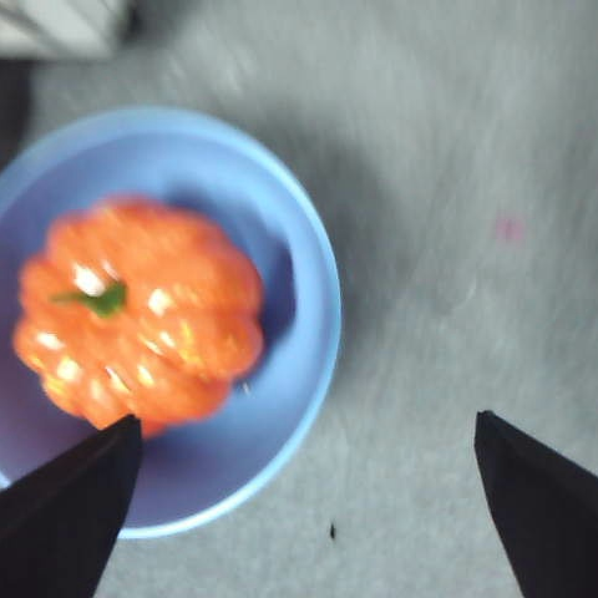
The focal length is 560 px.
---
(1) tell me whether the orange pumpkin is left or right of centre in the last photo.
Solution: left
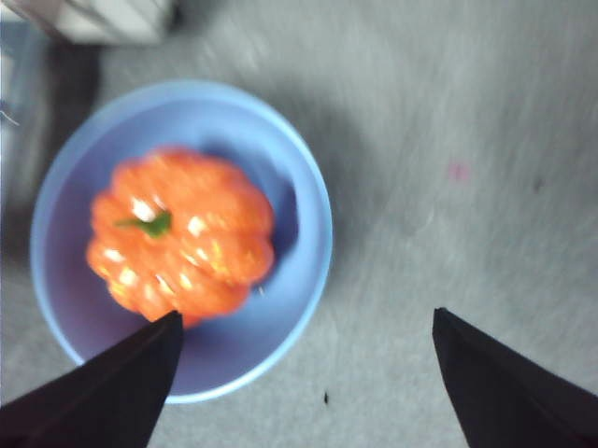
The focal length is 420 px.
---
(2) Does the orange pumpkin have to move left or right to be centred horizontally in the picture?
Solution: right
